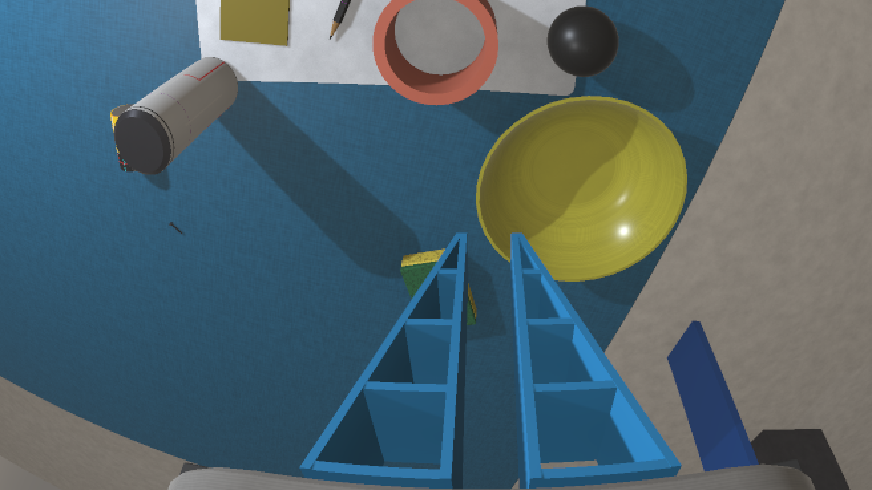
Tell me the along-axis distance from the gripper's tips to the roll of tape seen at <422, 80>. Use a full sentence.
Looking down the gripper's axis, the fingertips are behind the roll of tape seen at <422, 80> by 11.3 in.
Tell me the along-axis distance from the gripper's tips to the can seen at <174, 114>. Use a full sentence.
Looking down the gripper's axis, the fingertips are behind the can seen at <174, 114> by 7.8 in.
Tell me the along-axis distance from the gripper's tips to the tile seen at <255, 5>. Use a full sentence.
Looking down the gripper's axis, the fingertips are behind the tile seen at <255, 5> by 12.1 in.
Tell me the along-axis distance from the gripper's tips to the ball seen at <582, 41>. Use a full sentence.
Looking down the gripper's axis, the fingertips are behind the ball seen at <582, 41> by 10.0 in.
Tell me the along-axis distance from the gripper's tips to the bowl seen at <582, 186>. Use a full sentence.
Looking down the gripper's axis, the fingertips are behind the bowl seen at <582, 186> by 12.0 in.
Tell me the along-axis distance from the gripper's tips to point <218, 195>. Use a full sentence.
Looking down the gripper's axis, the fingertips are behind point <218, 195> by 12.1 in.
